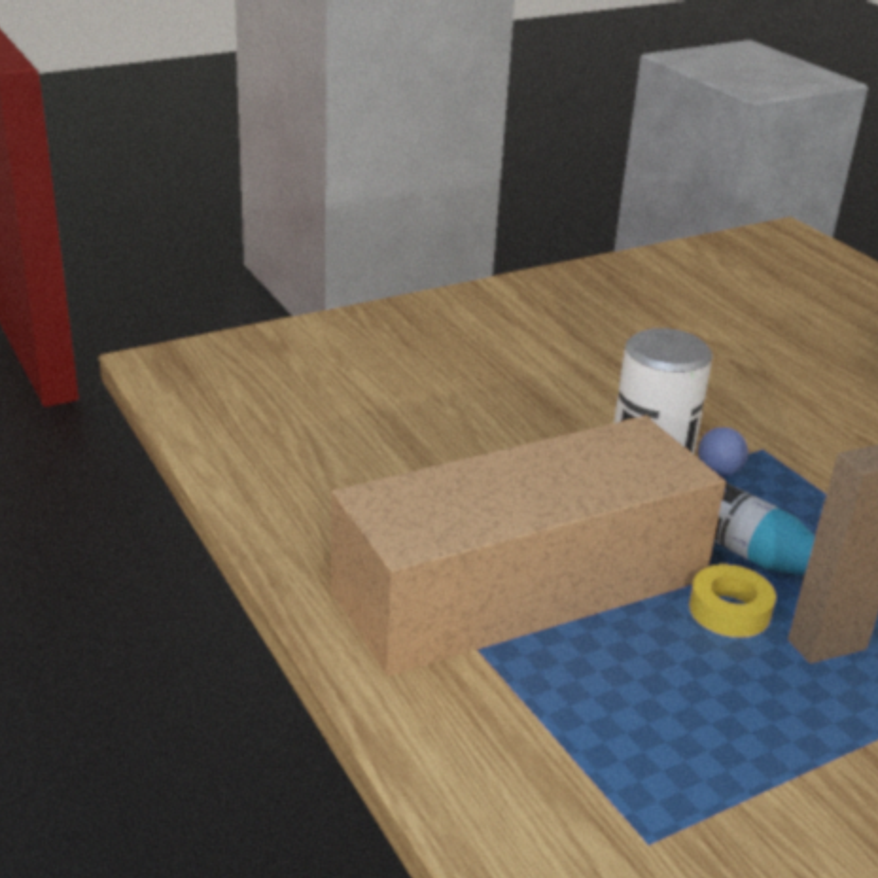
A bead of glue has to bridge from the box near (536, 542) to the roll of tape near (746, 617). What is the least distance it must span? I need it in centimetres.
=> 0.6
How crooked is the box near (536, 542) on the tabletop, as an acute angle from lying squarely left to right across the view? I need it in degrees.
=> 27
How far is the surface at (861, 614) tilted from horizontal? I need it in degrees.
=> 90
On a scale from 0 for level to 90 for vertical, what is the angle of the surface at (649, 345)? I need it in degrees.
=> 0
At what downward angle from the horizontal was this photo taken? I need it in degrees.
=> 32
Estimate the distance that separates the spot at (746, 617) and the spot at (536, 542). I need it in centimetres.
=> 16.3
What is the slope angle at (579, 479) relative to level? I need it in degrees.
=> 0
